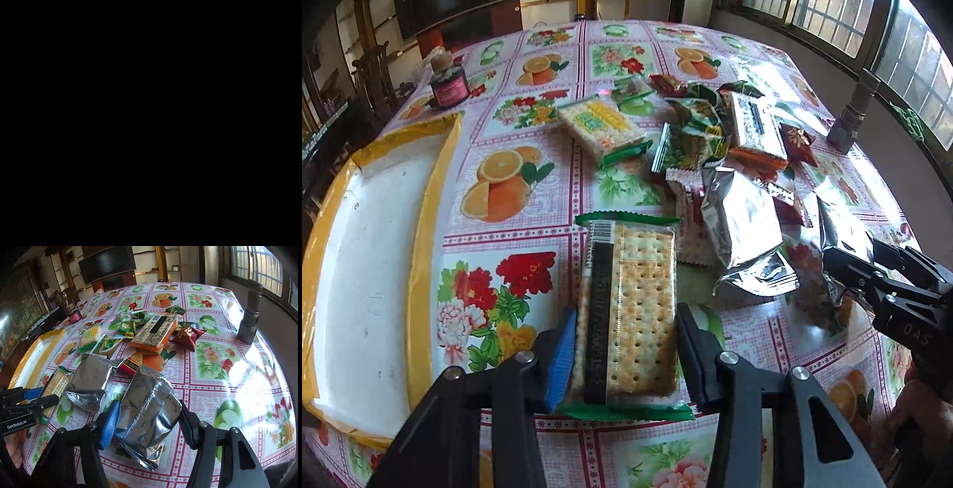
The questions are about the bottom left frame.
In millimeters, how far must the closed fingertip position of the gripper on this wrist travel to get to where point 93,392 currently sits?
73

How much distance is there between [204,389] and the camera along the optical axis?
144 millimetres

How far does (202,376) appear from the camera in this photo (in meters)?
0.16

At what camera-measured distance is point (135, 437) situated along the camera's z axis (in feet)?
0.29

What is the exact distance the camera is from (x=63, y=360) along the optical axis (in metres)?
0.24

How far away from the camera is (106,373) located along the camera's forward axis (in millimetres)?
150

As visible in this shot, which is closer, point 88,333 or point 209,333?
point 209,333

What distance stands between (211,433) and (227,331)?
0.27 m

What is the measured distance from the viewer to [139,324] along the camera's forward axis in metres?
0.24

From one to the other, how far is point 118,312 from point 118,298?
10.0 cm

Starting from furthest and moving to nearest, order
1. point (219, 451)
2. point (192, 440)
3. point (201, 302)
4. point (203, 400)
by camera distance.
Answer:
point (201, 302)
point (203, 400)
point (219, 451)
point (192, 440)

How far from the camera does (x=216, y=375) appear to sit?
0.503 ft

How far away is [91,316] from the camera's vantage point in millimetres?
389

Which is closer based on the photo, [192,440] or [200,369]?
[192,440]

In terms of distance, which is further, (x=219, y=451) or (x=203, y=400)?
(x=203, y=400)

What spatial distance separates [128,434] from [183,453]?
0.218ft

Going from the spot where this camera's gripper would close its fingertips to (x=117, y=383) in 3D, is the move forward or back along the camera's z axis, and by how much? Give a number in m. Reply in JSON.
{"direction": "forward", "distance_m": 0.043}

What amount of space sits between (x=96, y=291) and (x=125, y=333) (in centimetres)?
273.2

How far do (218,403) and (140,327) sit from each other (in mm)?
204

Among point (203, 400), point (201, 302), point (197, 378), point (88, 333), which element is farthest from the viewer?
point (201, 302)

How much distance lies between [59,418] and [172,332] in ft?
0.86

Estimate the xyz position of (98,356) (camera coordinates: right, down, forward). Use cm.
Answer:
(-7.5, -2.4, 16.3)

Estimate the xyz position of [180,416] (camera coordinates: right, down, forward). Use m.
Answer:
(0.030, 0.040, 0.096)

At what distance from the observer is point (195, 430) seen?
0.228 feet

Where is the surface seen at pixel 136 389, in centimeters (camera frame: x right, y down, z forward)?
(-1.1, 1.8, 11.7)

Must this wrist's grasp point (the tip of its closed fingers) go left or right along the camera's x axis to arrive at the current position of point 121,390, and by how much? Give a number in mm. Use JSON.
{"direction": "left", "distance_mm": 39}

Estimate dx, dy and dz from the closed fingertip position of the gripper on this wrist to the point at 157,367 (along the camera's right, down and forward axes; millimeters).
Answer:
(14, -44, 51)
